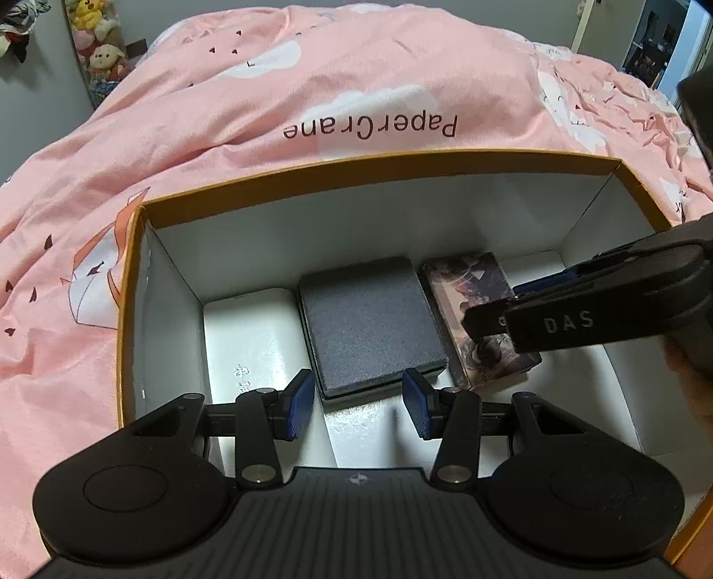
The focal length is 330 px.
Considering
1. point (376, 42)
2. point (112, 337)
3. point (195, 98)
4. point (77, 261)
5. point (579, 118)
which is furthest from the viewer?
point (579, 118)

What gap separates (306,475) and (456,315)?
0.17 m

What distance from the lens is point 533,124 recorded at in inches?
12.22

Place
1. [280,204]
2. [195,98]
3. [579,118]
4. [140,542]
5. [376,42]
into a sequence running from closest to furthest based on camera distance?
[140,542]
[280,204]
[195,98]
[376,42]
[579,118]

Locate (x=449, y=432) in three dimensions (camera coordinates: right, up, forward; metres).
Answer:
(0.023, -0.034, 0.077)

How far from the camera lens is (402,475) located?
0.06m

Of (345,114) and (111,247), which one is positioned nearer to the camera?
(111,247)

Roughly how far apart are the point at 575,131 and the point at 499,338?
1.423 feet

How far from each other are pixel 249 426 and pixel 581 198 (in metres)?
0.26

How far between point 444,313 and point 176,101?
331mm

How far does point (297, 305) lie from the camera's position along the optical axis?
0.20m

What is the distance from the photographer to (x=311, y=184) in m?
0.14

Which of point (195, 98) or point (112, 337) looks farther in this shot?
point (195, 98)

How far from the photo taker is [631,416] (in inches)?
7.69

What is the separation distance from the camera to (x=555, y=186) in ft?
0.60

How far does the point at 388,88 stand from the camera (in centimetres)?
28.5

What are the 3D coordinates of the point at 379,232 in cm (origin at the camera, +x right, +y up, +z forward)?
(1.2, 3.7, 18.4)

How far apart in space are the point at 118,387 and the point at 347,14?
810mm

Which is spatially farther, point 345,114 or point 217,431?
point 345,114

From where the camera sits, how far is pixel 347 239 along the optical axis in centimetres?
18.2

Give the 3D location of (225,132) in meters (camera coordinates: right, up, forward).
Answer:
(-0.128, 0.160, 0.275)

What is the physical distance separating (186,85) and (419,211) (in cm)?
40.4

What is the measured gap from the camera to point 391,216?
0.573 ft
